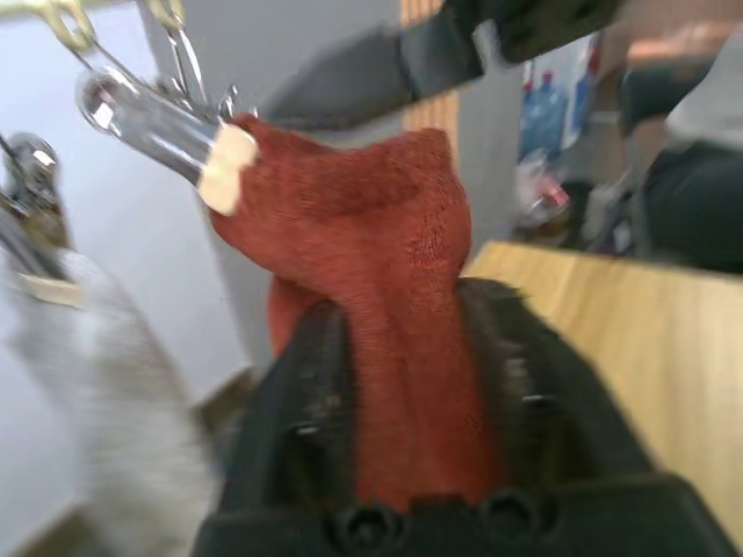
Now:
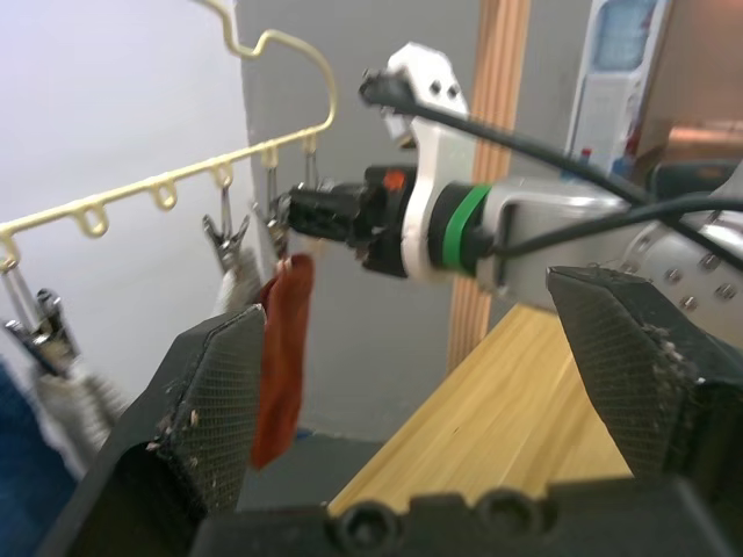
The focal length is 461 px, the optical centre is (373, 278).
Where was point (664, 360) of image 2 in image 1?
on the gripper
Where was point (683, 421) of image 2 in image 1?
on the gripper
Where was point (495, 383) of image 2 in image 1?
hidden
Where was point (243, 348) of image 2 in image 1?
on the gripper
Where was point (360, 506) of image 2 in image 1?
on the gripper
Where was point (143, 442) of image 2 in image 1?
on the gripper
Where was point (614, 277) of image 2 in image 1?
on the gripper
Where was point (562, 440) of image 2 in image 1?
hidden
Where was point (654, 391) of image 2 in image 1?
on the gripper
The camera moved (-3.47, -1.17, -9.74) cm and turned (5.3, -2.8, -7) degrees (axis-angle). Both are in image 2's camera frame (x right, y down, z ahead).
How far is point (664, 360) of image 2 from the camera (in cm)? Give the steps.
Match in image 1: it moves with the camera, so can't triangulate
Depth: about 6.5 cm
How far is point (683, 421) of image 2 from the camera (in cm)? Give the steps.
Match in image 1: it moves with the camera, so can't triangulate
Depth: about 6.3 cm
